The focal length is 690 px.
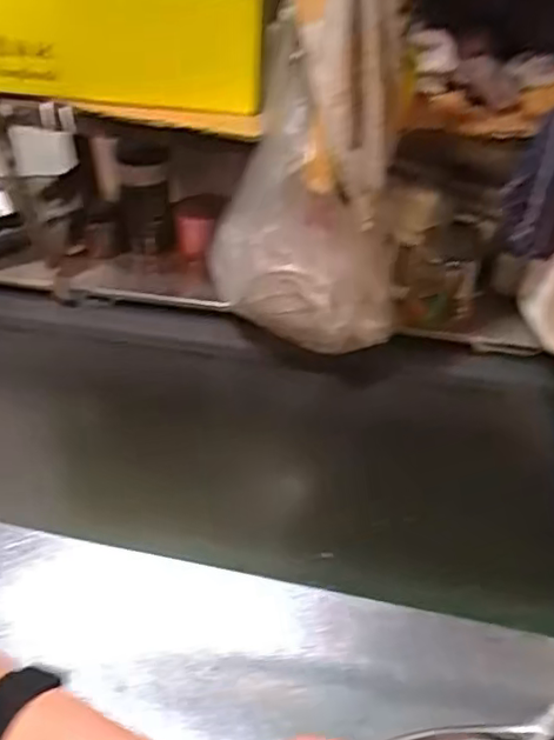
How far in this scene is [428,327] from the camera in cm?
104.0

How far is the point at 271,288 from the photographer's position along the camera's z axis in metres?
0.848

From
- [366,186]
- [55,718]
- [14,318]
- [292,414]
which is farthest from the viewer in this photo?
[14,318]

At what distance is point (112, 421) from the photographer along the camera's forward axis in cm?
98.6

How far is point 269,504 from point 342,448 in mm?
128

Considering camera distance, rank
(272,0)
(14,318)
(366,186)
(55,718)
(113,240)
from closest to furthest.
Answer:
(55,718)
(366,186)
(272,0)
(14,318)
(113,240)

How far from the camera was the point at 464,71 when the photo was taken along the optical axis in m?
0.891

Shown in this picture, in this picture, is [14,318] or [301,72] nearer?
[301,72]

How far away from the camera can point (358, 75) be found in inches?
28.78

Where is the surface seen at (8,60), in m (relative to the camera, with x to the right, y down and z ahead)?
(-0.307, -0.340, 0.850)

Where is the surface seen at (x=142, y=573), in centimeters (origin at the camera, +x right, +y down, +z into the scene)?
(-12.2, 18.5, 59.8)

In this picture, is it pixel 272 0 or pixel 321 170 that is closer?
pixel 321 170

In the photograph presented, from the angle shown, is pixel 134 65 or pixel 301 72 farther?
pixel 134 65

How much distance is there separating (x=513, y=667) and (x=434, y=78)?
0.673m

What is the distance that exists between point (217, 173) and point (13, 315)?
0.389 metres

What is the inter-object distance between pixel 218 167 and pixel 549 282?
0.522m

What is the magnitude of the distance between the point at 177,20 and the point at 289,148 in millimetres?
210

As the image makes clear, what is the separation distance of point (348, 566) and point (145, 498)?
42.6 centimetres

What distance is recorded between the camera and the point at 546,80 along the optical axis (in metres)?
0.917

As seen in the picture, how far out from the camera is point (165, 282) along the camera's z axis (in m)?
1.084

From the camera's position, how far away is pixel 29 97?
877 mm

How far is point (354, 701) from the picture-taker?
511mm

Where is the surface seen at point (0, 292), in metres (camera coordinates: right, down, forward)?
(-0.421, -0.111, 1.068)
